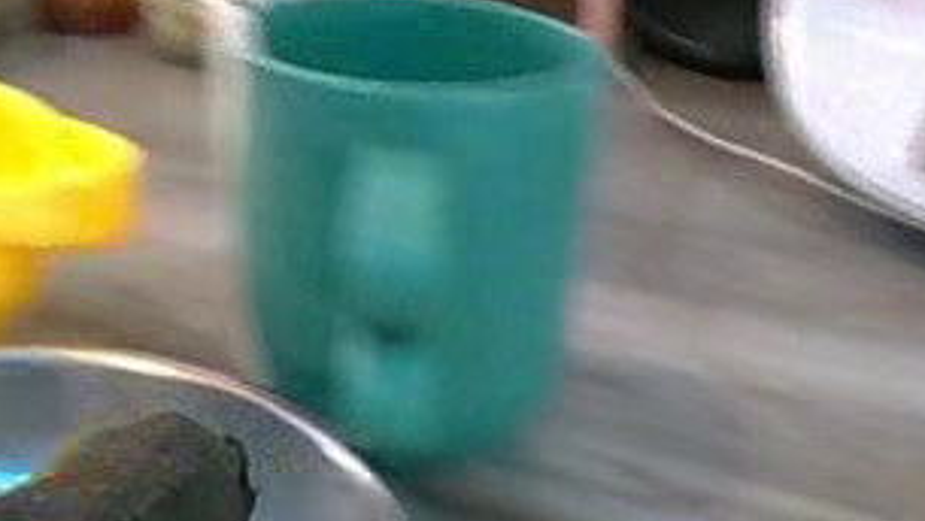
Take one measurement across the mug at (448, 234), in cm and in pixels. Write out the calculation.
Actual size ≈ 6.8 cm
Edge pixels: (241, 218), (576, 244)
Apparent size = sqrt((576 - 241)^2 + (244 - 218)^2) = 336 px
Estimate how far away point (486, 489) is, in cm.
28.2
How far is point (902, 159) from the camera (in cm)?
42.5
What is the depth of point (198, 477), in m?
0.089
